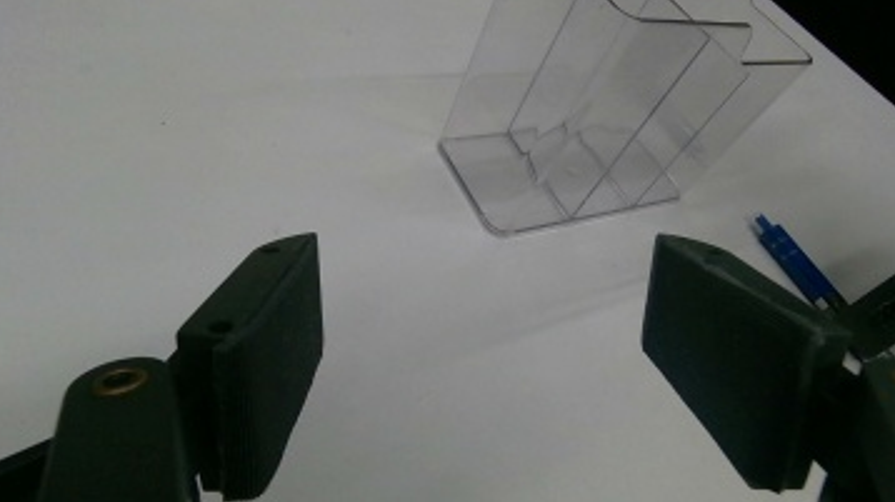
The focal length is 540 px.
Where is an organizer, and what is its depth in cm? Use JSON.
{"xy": [631, 63], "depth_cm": 16.6}
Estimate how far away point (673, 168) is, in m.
0.250
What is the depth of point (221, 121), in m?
0.220
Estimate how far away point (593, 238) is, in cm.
25.0
